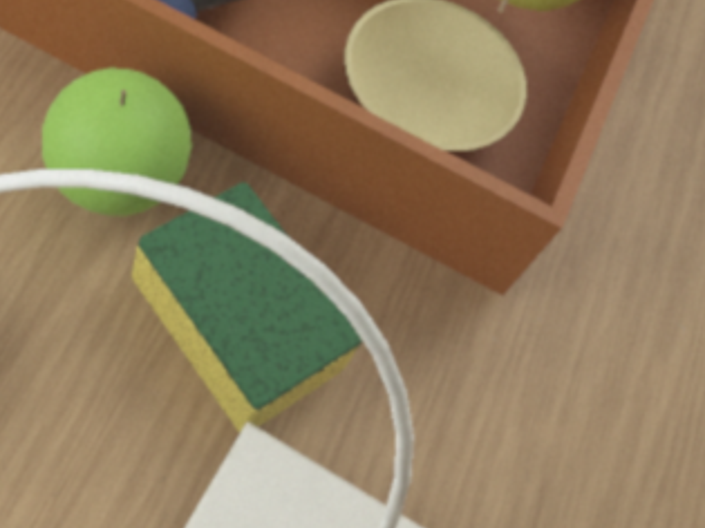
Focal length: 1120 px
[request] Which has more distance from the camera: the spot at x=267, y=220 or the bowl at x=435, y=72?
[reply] bowl at x=435, y=72
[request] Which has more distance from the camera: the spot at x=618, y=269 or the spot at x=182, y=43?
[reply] spot at x=618, y=269
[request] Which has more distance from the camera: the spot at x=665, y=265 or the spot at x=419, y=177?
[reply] spot at x=665, y=265
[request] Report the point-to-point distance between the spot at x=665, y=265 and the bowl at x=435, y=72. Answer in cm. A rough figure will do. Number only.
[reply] 16
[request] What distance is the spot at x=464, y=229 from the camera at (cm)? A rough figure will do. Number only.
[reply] 56
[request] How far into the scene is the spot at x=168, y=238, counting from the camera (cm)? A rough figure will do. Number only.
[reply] 51
